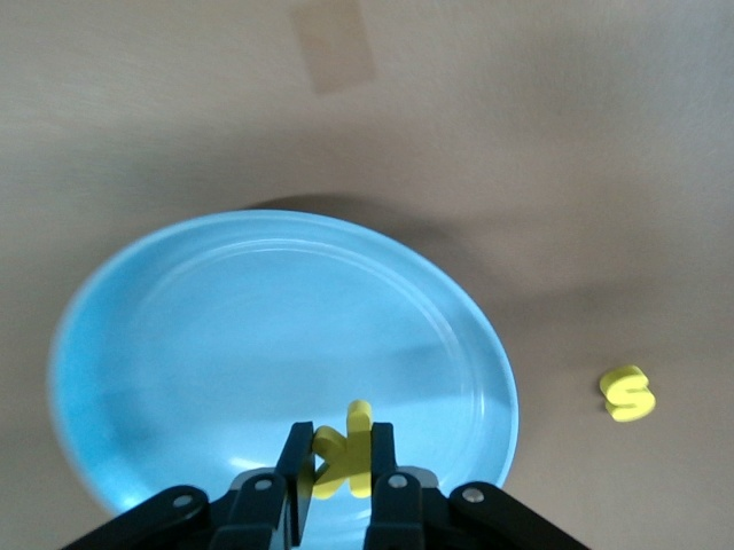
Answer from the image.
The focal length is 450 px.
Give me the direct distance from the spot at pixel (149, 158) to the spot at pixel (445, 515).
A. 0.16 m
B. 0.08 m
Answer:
A.
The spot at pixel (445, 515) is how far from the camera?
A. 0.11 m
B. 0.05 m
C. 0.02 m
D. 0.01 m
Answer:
A.
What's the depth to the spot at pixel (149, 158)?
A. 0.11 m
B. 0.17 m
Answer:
B.
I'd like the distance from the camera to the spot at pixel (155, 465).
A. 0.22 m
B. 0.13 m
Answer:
A.
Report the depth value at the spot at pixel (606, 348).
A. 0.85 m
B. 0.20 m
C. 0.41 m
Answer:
B.
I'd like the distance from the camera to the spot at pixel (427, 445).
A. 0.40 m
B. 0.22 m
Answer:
B.
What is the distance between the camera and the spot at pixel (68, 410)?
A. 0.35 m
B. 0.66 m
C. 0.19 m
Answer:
C.
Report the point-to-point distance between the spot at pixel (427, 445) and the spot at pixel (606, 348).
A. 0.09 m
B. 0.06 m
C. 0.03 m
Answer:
A.
